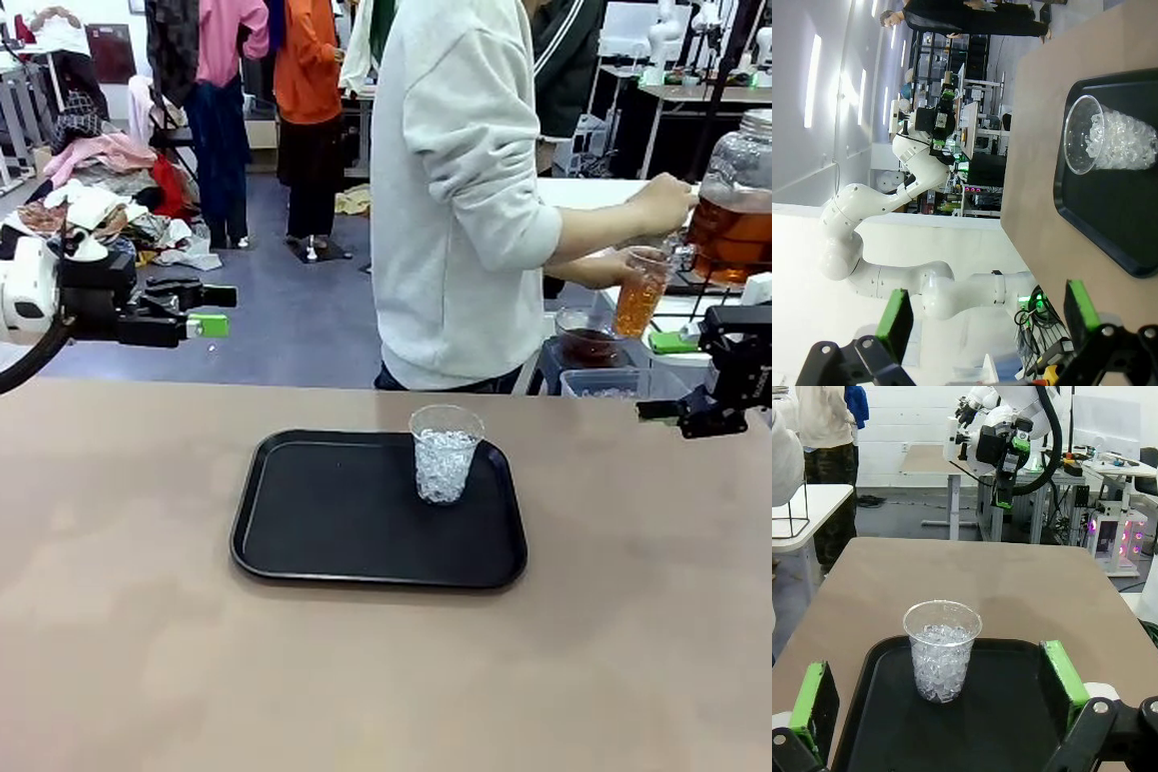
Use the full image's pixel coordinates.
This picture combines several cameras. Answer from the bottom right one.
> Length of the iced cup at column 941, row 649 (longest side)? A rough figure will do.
Approximately 12 cm.
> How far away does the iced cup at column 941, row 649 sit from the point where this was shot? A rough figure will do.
Approximately 40 cm.
